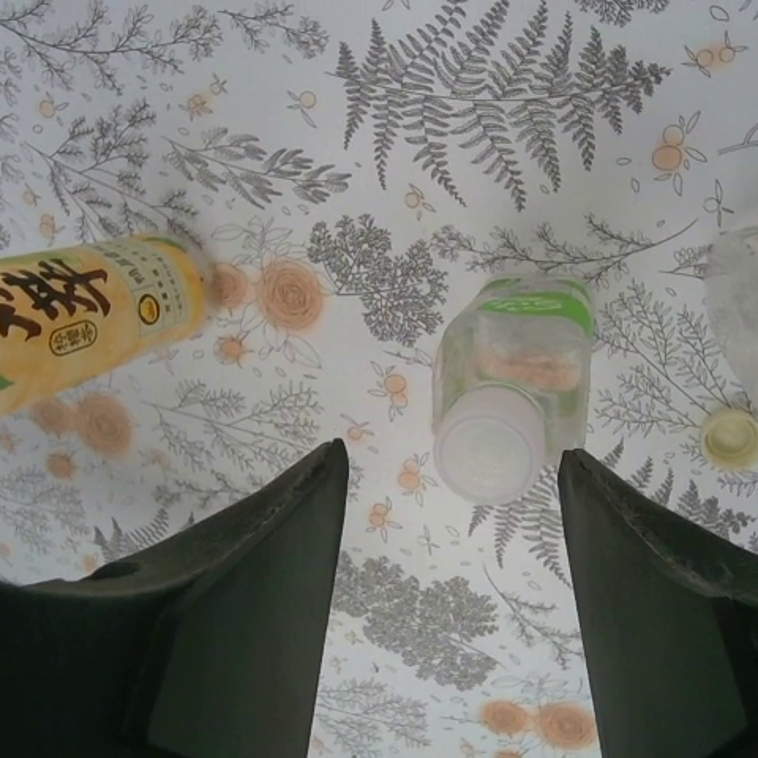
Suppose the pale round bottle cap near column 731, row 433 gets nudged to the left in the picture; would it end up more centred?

Yes.

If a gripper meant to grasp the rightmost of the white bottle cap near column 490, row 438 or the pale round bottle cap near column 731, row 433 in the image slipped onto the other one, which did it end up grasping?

The white bottle cap.

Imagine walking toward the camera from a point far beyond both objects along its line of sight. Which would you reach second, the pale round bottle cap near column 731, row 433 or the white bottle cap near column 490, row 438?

The white bottle cap.

